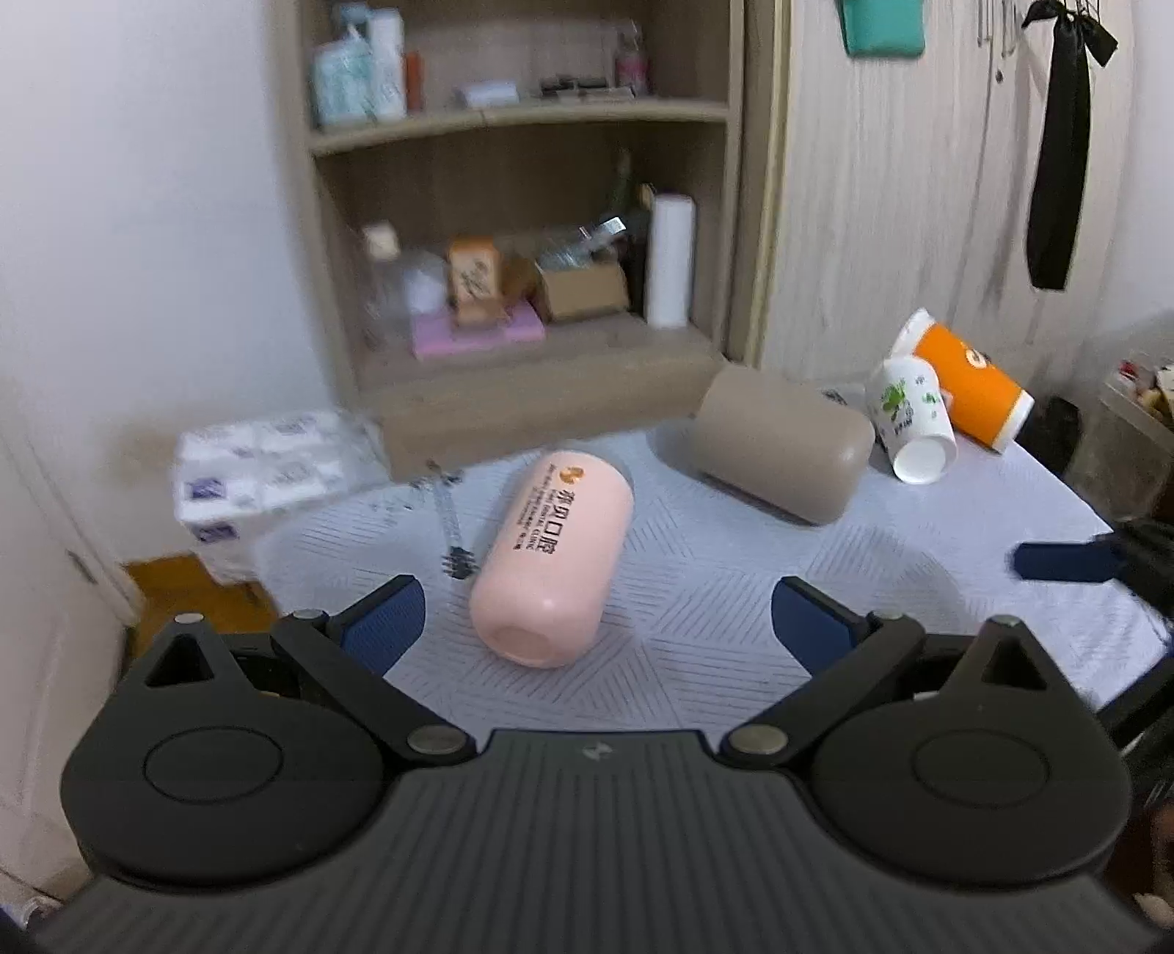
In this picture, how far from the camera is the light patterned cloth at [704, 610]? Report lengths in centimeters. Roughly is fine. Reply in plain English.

From the viewpoint of this photo, the light patterned cloth at [704, 610] is 29 cm away.

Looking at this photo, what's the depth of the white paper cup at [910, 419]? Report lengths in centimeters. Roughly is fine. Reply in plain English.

Looking through the camera, the white paper cup at [910, 419] is about 35 cm away.

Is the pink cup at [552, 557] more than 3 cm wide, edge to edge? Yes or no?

yes

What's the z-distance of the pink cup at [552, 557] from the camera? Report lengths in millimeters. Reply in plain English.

The distance between the lens and the pink cup at [552, 557] is 238 mm.

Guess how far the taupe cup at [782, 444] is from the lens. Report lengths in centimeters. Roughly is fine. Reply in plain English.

The taupe cup at [782, 444] sits 31 cm from the camera.

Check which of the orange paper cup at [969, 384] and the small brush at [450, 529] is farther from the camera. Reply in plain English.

Of the orange paper cup at [969, 384] and the small brush at [450, 529], the one sitting further away is the orange paper cup.

